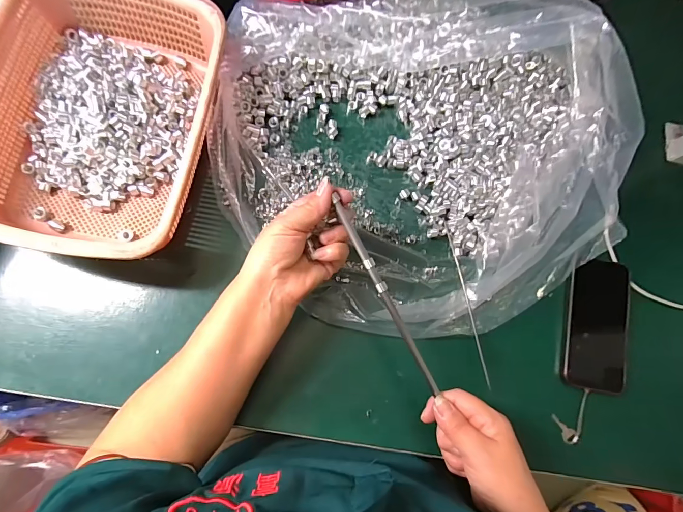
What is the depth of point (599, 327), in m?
0.425
